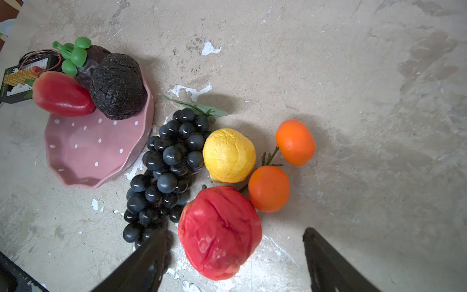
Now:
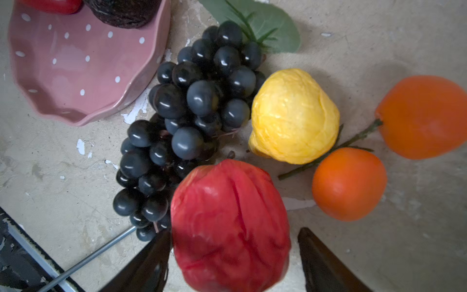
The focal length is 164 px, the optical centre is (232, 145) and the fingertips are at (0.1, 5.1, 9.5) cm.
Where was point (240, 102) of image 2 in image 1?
[196, 152]
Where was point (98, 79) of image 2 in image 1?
[107, 153]
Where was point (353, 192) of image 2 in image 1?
[266, 192]
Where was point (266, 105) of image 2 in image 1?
[207, 152]
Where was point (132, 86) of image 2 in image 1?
[131, 154]
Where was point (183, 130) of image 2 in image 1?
[163, 175]
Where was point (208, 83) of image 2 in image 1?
[174, 147]
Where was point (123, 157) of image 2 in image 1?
[128, 201]
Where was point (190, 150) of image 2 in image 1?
[168, 187]
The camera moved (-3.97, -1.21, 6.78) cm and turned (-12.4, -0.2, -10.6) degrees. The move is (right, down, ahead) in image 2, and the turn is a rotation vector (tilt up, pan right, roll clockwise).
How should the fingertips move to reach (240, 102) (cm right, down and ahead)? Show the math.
Same point in image 1: (196, 152)
Lens distortion: small
Without the rotation = (196, 152) rotated by (12.4, 0.2, 10.6) degrees = (199, 110)
Parallax in x = 199 - 240 = -41 px
Pixels from centre = 199 - 232 = -33 px
Depth = (focal length × move right - pixels from centre × move ahead) / parallax = (164 × (-3.97) - (-33) × 6.78) / (-41) = (-651.08 - (-223.74)) / (-41) = -427.34 / (-41) = 10.4 cm
Right of the camera = (x - centre x) × depth / focal length = (240 - 232) × 10.4 / 164 = 0.5 cm
Down from the camera = (y - centre y) × depth / focal length = (102 - 145) × 10.4 / 164 = -2.7 cm
From the fingertips = (right, down, depth) - fingertips = (0.5, -2.7, 10.4) - (0.1, 5.1, 9.5) = (0.4, -7.8, 0.9) cm
Is that point where the fingertips would close? no
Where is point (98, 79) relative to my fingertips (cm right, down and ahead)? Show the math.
Same point in image 1: (107, 153)
Lens distortion: small, but non-square pixels can throw off triangulation
Estimated depth ≈ 16.8 cm
Right of the camera ≈ -13.8 cm
Down from the camera ≈ -6.3 cm
From the fingertips = (right, down, depth) - fingertips = (-13.8, -6.3, 16.8) - (0.1, 5.1, 9.5) = (-13.9, -11.4, 7.3) cm
Is that point where the fingertips would close? no
